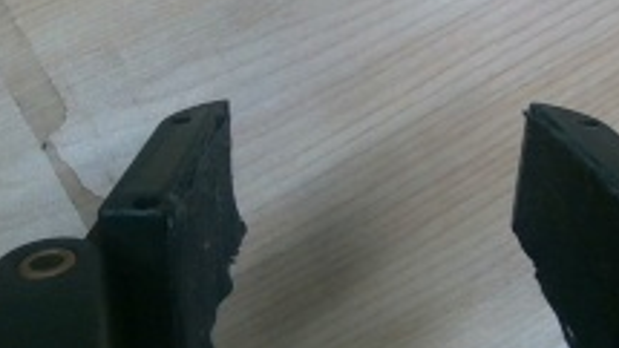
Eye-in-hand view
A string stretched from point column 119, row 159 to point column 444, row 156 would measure 76 millimeters.
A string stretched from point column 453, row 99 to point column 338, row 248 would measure 45 millimeters.
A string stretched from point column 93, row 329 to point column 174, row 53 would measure 101 millimeters.
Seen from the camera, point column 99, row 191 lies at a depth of 146 millimeters.
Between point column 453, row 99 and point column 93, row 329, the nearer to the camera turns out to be point column 93, row 329.
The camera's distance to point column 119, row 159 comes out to 148 millimeters.
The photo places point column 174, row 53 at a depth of 153 millimeters.
